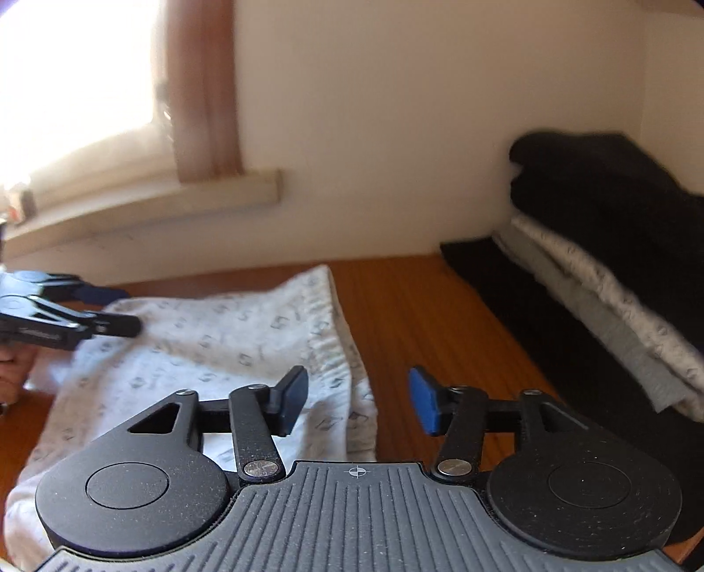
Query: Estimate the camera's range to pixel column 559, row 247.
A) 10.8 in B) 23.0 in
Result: A
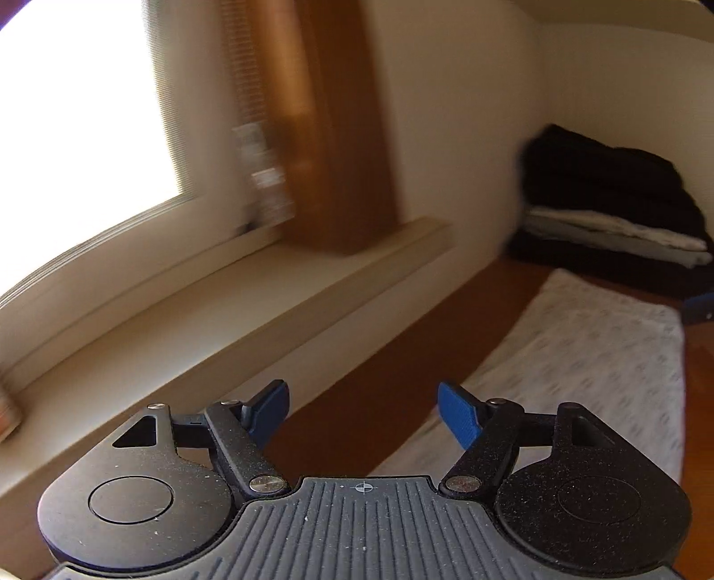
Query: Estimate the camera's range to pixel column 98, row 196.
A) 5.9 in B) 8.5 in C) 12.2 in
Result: B
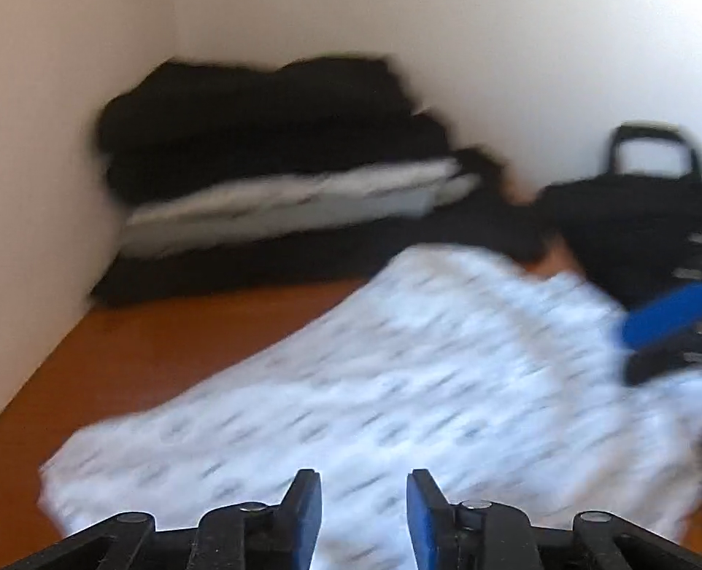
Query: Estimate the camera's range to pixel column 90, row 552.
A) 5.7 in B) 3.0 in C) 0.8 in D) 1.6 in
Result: B
